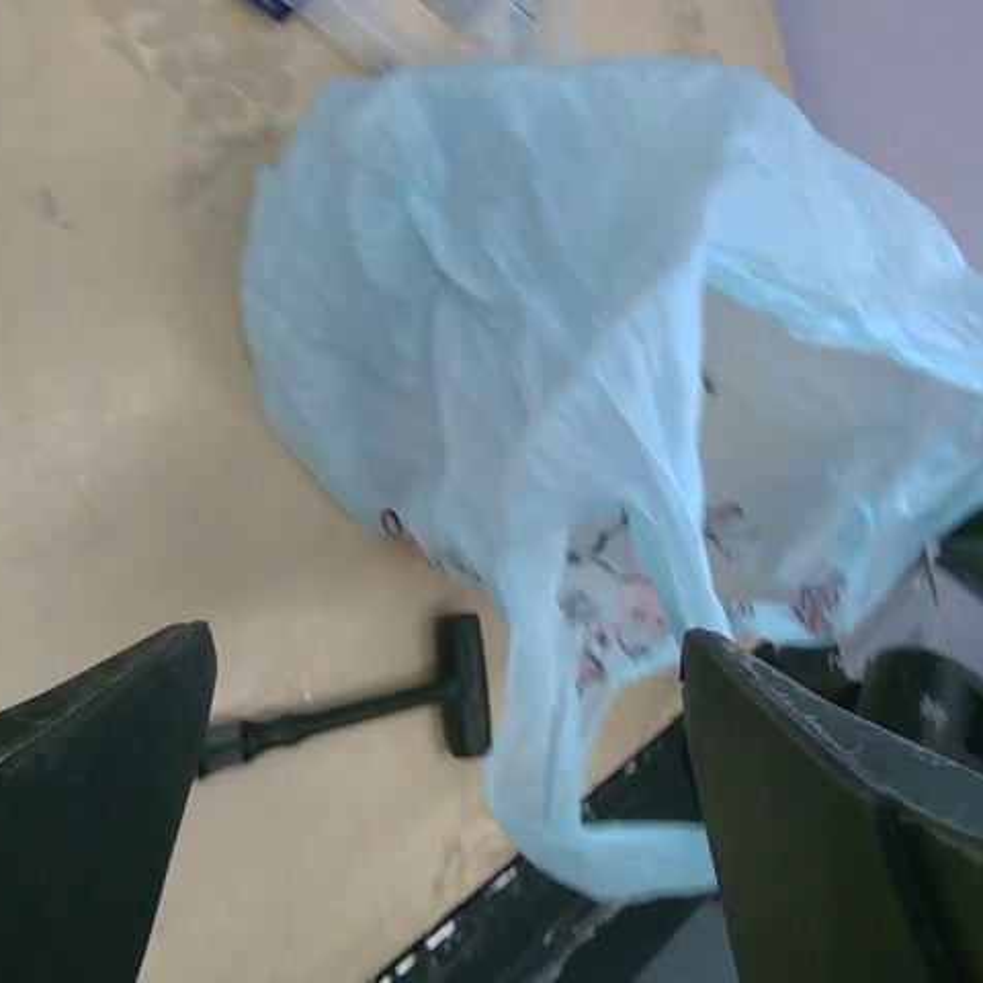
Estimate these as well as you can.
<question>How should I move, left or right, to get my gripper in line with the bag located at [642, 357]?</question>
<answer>right</answer>
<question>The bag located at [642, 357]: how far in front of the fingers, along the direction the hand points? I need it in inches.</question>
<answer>3.9</answer>
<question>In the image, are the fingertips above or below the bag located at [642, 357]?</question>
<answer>below</answer>
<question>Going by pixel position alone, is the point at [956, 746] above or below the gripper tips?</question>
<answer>below</answer>
